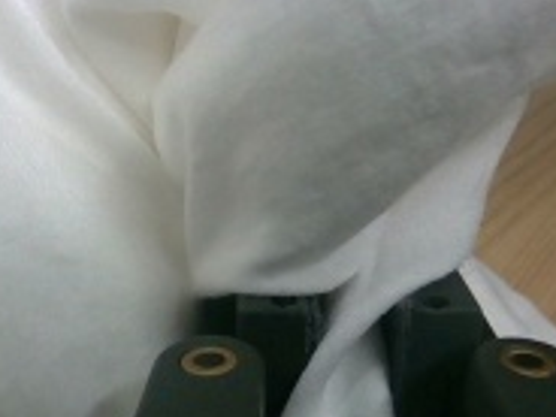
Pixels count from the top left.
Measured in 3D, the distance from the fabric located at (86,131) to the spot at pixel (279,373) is 65 mm.
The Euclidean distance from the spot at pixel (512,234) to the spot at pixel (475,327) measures 105 mm.
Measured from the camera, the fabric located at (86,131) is 122 mm away.
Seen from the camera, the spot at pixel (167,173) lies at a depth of 120 mm.
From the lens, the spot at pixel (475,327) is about 78 mm away.
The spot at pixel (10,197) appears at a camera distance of 113 mm.
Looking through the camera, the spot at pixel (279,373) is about 80 mm away.
